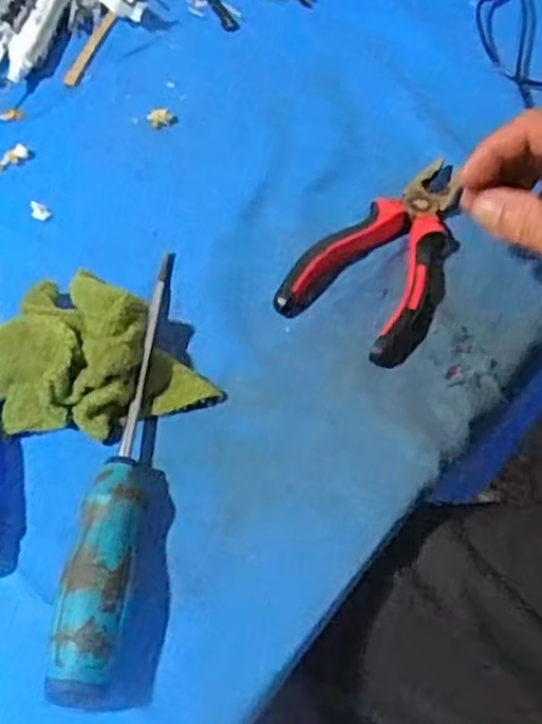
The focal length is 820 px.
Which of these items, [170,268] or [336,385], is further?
[170,268]

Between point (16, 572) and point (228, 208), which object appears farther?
point (228, 208)

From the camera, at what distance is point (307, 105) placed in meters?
0.56

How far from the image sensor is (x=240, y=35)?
2.003ft

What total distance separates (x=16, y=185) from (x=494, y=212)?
0.965 feet

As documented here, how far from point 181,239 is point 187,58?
0.581ft

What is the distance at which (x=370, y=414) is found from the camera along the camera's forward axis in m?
0.42

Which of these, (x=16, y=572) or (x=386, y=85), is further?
(x=386, y=85)

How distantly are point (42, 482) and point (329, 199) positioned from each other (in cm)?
24.3

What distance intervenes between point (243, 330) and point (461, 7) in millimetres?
355

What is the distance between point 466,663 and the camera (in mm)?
410

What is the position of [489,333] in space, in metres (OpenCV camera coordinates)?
(0.121, -0.016, 0.451)

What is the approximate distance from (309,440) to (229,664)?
0.374ft

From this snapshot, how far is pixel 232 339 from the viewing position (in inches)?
17.82

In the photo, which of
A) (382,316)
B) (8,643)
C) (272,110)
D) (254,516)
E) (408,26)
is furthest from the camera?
(408,26)

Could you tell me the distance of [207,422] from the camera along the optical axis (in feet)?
1.39

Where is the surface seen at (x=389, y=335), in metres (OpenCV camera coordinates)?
(0.063, -0.014, 0.438)

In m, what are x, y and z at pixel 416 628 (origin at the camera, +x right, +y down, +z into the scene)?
(0.073, 0.133, 0.414)

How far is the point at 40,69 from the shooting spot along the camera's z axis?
22.49 inches

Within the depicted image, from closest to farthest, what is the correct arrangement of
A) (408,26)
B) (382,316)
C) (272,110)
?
(382,316), (272,110), (408,26)

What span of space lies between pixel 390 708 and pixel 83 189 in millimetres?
349

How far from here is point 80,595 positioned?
13.37 inches

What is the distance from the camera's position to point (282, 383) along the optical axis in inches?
17.16
